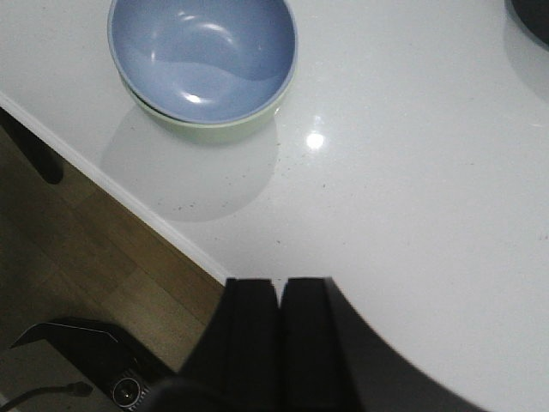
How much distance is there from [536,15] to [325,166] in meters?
0.273

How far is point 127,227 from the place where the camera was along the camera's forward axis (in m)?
1.133

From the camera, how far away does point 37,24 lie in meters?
0.398

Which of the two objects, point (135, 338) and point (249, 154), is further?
point (135, 338)

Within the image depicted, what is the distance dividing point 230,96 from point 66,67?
0.152 metres

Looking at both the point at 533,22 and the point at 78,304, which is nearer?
the point at 533,22

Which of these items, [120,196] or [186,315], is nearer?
[120,196]

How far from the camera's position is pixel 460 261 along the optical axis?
0.323 metres

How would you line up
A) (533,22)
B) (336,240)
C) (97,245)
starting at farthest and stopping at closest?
(97,245), (533,22), (336,240)

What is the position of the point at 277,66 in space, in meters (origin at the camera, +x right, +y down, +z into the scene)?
(0.005, -0.104, 0.339)

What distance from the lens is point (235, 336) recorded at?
0.088 metres

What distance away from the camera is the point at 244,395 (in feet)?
0.238

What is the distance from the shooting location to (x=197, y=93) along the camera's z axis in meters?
0.355

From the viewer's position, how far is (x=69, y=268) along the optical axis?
1.078 m

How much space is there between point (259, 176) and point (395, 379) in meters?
0.275

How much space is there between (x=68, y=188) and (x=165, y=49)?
0.959m

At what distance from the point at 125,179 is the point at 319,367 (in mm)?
287

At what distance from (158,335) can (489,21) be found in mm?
923

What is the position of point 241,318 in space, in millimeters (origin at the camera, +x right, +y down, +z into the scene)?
(-7, 27, 94)

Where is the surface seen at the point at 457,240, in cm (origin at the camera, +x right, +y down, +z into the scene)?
(14.4, 3.5, 33.0)

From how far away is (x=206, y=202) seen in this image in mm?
331

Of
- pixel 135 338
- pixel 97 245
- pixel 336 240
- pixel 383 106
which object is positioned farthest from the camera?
pixel 97 245

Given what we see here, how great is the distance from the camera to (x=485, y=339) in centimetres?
30.0
